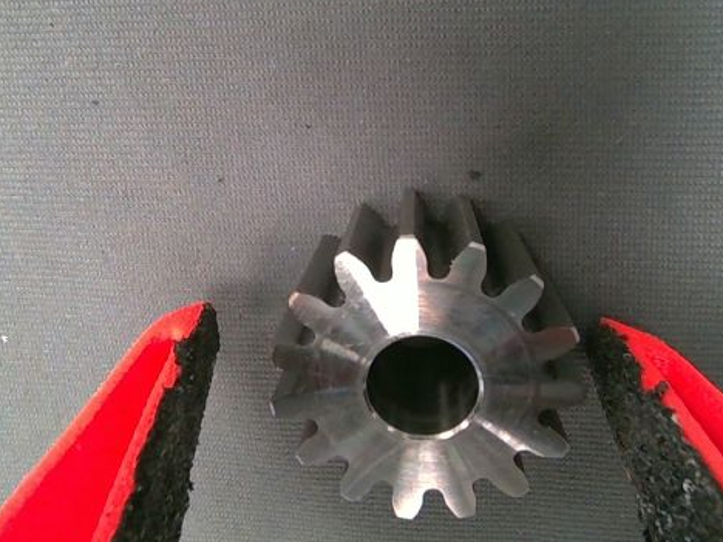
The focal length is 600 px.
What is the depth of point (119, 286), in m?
0.109
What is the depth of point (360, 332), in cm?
8.1
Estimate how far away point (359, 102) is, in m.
0.095
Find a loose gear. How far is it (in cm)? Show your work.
Pixel: (424, 374)
Edge pixels: (290, 309), (569, 405)
Size in pixels = sqrt((569 - 290)^2 + (405 - 309)^2) = 295 px
True size: about 4.1 cm
Depth = focal length * true size / size in pixels = 600 * 4.1 / 295 = 8.3 cm
